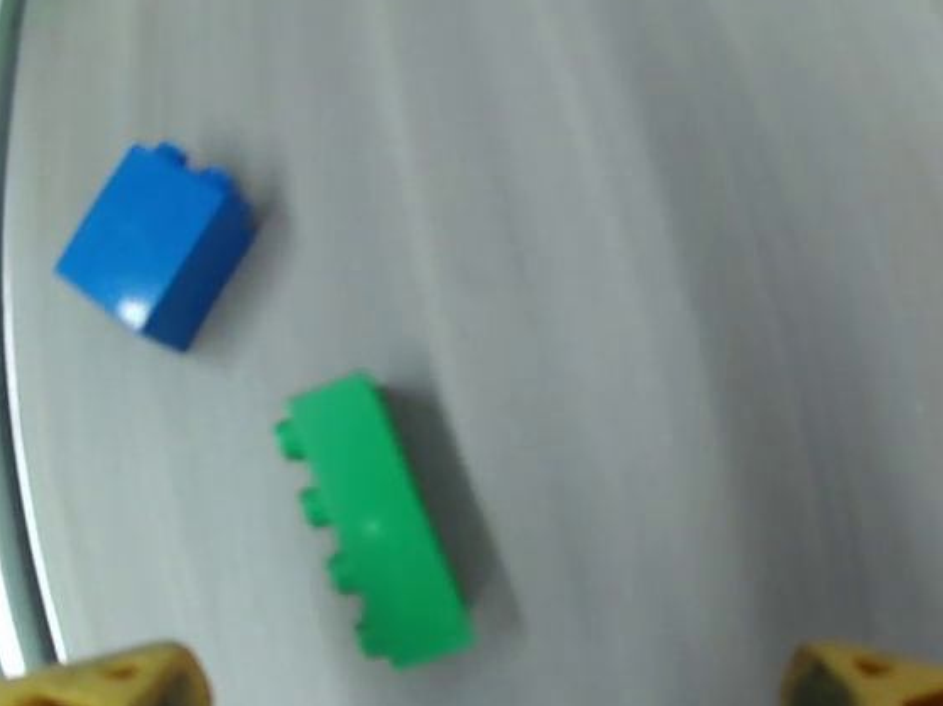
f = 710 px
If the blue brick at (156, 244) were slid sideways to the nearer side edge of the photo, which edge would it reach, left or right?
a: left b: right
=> a
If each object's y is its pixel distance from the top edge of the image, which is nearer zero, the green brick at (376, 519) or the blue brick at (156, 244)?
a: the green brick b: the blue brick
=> b
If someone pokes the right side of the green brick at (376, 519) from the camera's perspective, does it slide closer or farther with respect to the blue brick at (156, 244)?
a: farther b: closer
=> b
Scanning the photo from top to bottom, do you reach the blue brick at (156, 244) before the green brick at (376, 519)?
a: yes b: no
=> a
